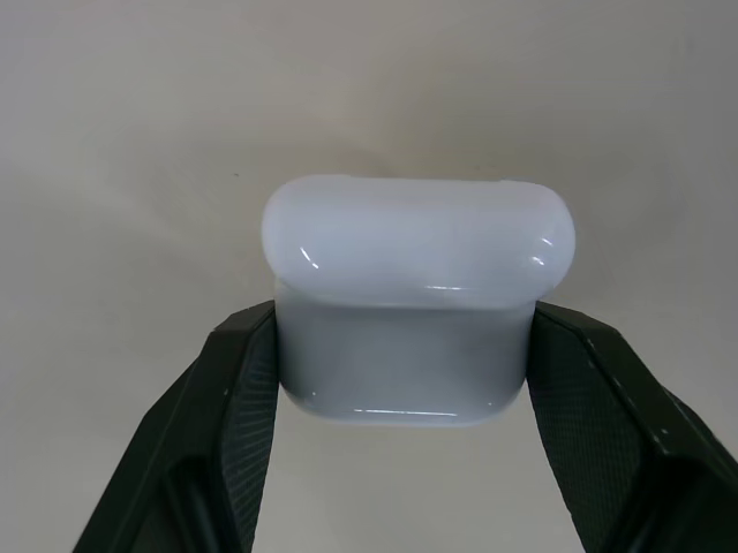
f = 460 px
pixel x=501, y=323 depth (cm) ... 8.4
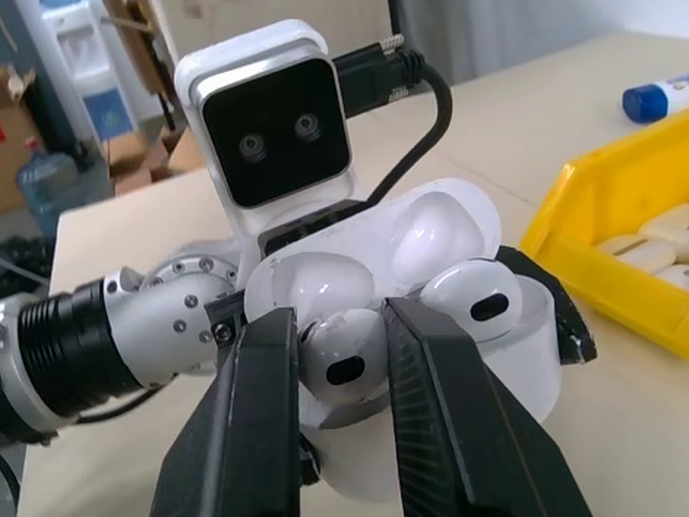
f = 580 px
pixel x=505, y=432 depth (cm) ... 6.5
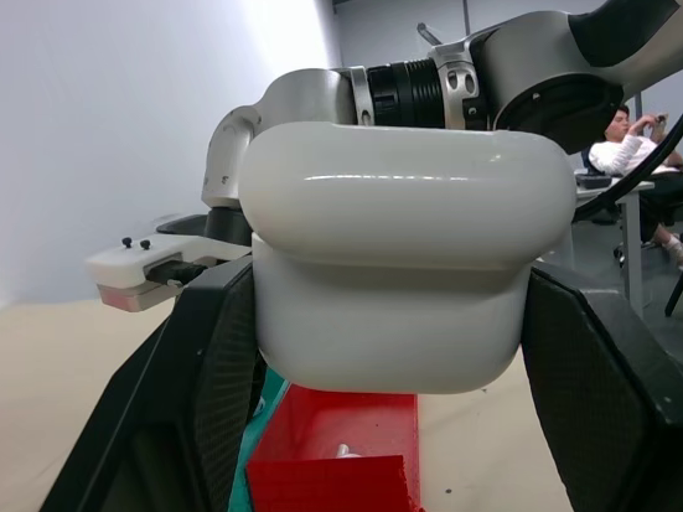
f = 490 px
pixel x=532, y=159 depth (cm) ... 7.4
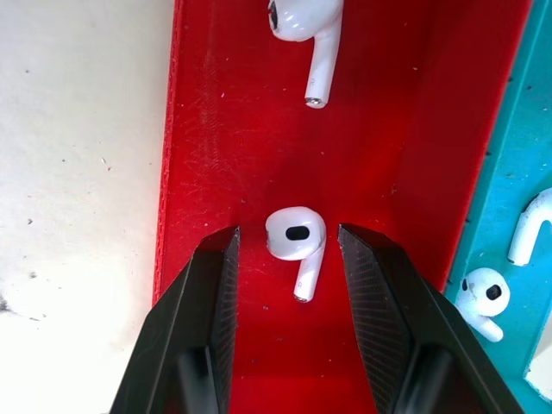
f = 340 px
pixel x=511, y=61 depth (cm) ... 7.4
